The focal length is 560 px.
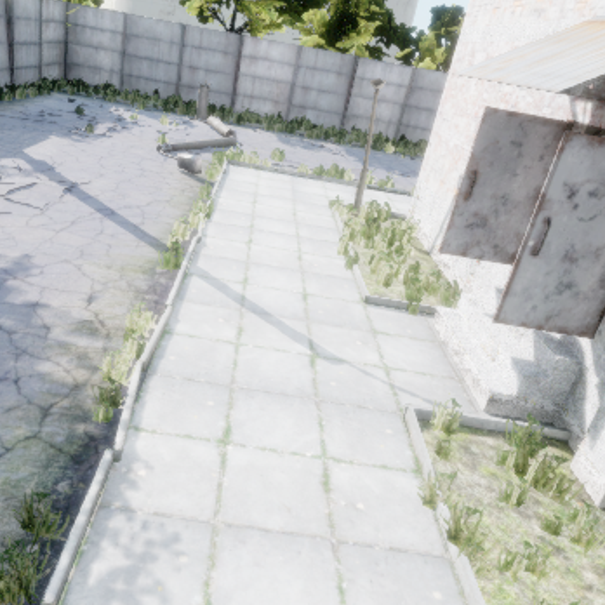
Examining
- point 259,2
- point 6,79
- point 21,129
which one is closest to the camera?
point 21,129

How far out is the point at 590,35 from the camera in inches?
265

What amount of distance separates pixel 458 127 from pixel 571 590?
9584 mm

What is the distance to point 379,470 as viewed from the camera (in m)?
5.70

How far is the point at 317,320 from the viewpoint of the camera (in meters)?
8.46

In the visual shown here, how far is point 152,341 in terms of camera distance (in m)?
6.66

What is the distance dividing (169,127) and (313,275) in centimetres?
1368

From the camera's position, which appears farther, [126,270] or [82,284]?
[126,270]

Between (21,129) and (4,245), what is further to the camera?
(21,129)

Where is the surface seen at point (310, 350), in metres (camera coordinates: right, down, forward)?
(0.07, 0.63, 7.60)

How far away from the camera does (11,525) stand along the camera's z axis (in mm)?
4138

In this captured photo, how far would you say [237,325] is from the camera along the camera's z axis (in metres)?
7.78

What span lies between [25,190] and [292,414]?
8.23 meters

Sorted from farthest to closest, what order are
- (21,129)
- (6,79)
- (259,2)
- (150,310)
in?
1. (259,2)
2. (6,79)
3. (21,129)
4. (150,310)

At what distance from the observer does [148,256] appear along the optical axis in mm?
9340

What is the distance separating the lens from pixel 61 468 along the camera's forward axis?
4756mm

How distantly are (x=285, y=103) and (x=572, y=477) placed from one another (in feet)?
84.0

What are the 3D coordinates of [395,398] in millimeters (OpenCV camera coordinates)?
(1099, 1161, 6955)

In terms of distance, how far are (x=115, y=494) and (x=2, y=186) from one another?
8764 mm

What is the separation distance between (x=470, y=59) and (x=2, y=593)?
12.4 meters

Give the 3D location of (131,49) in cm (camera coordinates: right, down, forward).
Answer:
(-866, -1271, 2684)

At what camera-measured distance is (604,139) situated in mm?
5776
